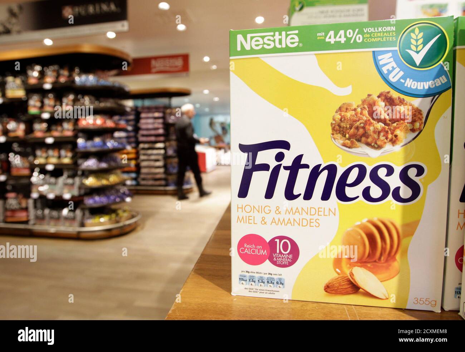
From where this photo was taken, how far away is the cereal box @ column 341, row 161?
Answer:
35.8 cm
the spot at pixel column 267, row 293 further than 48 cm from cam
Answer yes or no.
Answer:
No
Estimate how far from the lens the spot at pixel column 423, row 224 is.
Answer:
34.7 cm
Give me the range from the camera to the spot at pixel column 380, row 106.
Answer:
34.6 cm
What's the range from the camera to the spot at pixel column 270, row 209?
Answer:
37.3 cm
